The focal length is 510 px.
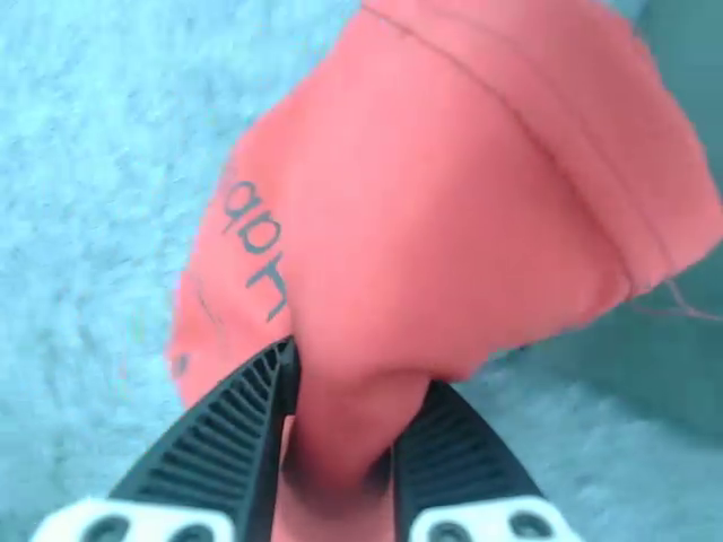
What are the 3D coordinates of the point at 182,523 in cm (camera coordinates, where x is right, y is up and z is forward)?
(-2.7, -3.6, 7.3)

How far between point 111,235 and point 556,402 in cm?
21.5

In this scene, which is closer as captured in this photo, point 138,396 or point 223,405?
point 223,405

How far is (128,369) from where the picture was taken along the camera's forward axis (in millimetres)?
238

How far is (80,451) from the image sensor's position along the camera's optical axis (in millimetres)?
239

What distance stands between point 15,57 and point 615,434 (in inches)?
13.15

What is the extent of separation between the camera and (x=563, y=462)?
0.673 feet

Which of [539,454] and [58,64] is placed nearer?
[539,454]

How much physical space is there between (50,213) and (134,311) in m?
0.067

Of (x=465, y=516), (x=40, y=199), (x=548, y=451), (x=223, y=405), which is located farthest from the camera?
(x=40, y=199)

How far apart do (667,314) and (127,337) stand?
234mm

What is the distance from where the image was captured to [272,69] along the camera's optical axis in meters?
0.235

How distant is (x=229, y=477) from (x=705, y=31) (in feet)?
0.689

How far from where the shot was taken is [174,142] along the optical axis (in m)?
0.242

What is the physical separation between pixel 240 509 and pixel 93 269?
20.1cm

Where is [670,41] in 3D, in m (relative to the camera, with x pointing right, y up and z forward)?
(0.108, 0.084, 0.185)

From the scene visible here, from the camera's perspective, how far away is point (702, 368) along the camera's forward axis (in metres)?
0.198

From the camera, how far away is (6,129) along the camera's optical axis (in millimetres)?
257

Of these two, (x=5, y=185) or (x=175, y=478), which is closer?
(x=175, y=478)

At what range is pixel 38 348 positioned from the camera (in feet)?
0.808

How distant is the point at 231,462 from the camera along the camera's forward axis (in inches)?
3.59

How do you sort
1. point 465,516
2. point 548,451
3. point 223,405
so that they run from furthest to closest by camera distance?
point 548,451 > point 223,405 > point 465,516

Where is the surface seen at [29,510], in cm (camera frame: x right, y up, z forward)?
(-16.3, -11.4, 24.1)
